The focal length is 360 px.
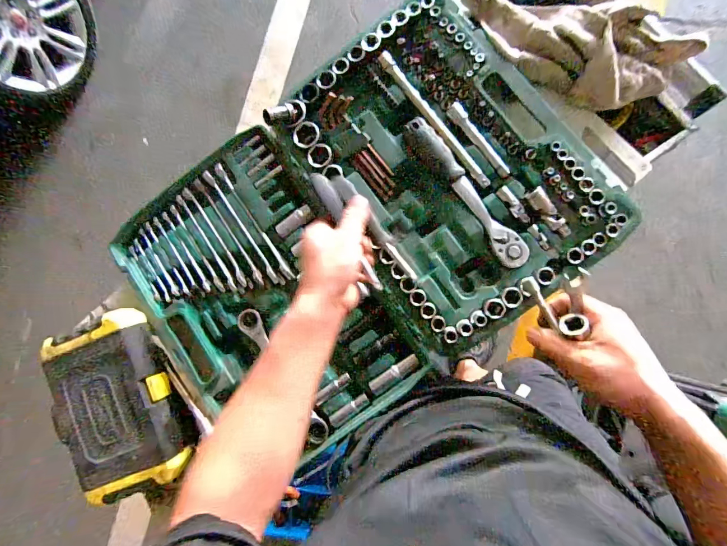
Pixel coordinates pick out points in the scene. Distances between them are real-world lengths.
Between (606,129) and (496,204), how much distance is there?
0.20m

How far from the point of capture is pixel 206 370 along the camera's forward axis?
21.36 inches

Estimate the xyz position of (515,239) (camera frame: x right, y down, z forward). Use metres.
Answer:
(0.204, -0.047, 0.484)

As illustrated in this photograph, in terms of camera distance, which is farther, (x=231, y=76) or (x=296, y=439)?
(x=231, y=76)

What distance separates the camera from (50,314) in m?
1.41

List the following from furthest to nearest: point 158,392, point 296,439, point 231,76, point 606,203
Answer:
1. point 231,76
2. point 158,392
3. point 606,203
4. point 296,439

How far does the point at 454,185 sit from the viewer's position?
498 mm

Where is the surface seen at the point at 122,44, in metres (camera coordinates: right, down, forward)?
(-1.023, -0.971, 1.479)

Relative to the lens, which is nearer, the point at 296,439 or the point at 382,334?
the point at 296,439

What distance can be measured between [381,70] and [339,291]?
13.78 inches

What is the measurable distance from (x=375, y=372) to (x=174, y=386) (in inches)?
11.99

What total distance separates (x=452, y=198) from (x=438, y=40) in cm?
22.7

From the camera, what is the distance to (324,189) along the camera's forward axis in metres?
0.41

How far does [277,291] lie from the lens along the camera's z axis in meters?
0.54

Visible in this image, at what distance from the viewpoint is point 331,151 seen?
0.52 metres

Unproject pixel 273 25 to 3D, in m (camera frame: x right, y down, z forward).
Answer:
(-0.372, -1.026, 1.447)

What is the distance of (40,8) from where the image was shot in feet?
4.12

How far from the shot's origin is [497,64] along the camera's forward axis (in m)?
0.50

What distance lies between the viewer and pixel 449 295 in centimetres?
50.0

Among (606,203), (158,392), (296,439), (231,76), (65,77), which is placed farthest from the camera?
(231,76)

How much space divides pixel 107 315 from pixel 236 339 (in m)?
0.18

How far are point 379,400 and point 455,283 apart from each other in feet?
0.64

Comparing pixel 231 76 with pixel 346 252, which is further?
pixel 231 76
